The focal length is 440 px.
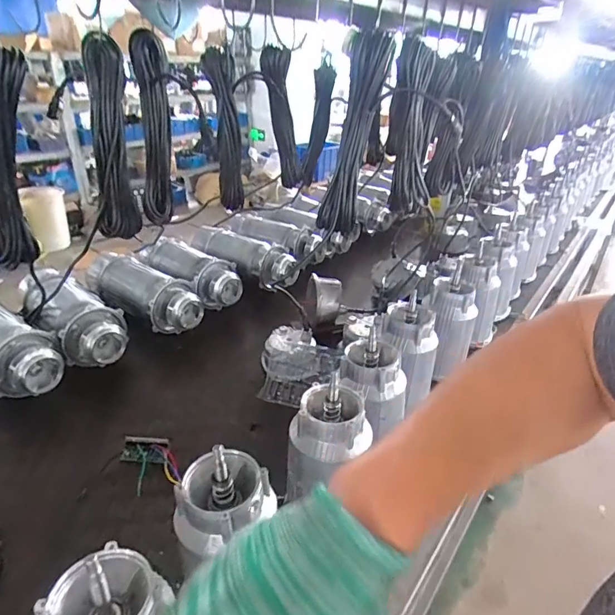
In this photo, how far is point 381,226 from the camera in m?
1.90

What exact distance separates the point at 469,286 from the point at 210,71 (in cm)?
75.3

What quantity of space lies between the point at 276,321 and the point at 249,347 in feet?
0.64

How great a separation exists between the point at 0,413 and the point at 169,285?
44.8 cm

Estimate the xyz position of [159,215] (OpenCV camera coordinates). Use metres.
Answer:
(-0.333, -0.207, 0.997)

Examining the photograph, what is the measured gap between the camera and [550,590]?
1.36 m

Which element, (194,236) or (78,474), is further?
(194,236)

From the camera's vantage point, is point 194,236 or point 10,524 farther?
point 194,236

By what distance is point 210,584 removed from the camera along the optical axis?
0.24m

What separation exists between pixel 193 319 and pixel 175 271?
0.719 feet

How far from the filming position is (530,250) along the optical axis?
4.641 feet

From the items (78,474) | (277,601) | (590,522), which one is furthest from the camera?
(590,522)

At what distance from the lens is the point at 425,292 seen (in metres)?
1.40

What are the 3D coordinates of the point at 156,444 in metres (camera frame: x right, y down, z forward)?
(-0.279, 0.252, 0.820)

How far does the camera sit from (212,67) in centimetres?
99.1

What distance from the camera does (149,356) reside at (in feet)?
3.61

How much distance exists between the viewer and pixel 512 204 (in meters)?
2.09

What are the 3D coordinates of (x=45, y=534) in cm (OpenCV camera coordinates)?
(-38.5, 33.4, 65.4)

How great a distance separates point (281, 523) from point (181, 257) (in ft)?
3.65

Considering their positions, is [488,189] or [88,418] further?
[488,189]

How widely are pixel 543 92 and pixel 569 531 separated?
72.12 inches

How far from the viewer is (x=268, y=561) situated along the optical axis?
24.3cm

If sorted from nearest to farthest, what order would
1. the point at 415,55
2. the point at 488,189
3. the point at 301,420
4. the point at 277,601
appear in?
the point at 277,601 < the point at 301,420 < the point at 415,55 < the point at 488,189
